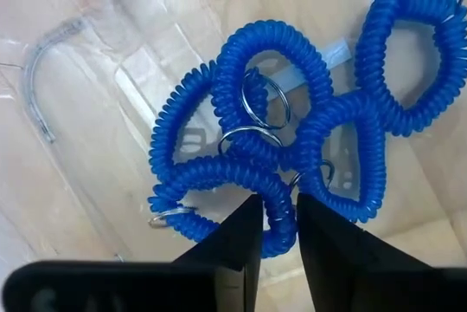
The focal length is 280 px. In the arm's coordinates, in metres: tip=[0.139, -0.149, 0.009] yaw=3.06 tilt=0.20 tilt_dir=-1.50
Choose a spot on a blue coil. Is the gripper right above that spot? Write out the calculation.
Blue coil: pixel (439, 13)
Going straight down, the gripper lands at: (271, 208)
Offset right in the image ≈ 0.060 m
Offset up in the image ≈ 0.073 m
Image right, in the arm's axes = (cos(yaw), sin(yaw)) = (cos(3.06), sin(3.06)) = (-0.997, 0.082)
Image up, in the arm's axes = (-sin(yaw), cos(yaw)) = (-0.082, -0.997)
Move = offset right · image right + offset up · image up = 0.060 · (-0.997, 0.082) + 0.073 · (-0.082, -0.997) = (-0.066, -0.068) m
New position = tip + move = (0.139, -0.149) + (-0.066, -0.068) = (0.073, -0.217) m
Distance to move = √((-0.066)² + (-0.068)²) = 0.095 m
Lined up (within 0.02 m)? 0.095 ≥ 0.02, so no
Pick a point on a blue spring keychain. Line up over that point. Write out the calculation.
Blue spring keychain: pixel (368, 107)
Going straight down, the gripper lands at: (271, 208)
Offset right in the image ≈ 0.036 m
Offset up in the image ≈ 0.039 m
Image right, in the arm's axes = (cos(yaw), sin(yaw)) = (cos(3.06), sin(3.06)) = (-0.997, 0.082)
Image up, in the arm's axes = (-sin(yaw), cos(yaw)) = (-0.082, -0.997)
Move = offset right · image right + offset up · image up = 0.036 · (-0.997, 0.082) + 0.039 · (-0.082, -0.997) = (-0.039, -0.036) m
New position = tip + move = (0.139, -0.149) + (-0.039, -0.036) = (0.100, -0.185) m
Distance to move = √((-0.039)² + (-0.036)²) = 0.053 m
Lined up before the move (within 0.02 m)? 0.053 ≥ 0.02, so no
